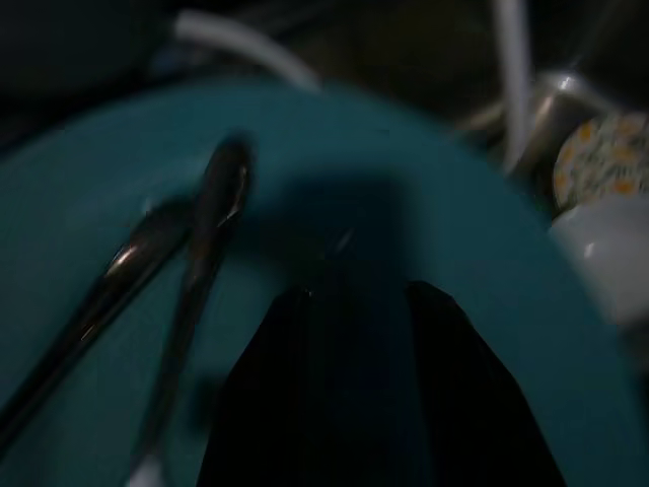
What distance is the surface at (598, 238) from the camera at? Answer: That's 39.9 cm.
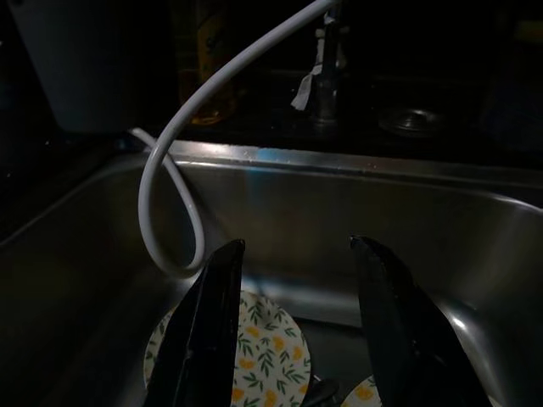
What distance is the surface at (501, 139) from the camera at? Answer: That's 36.6 cm.
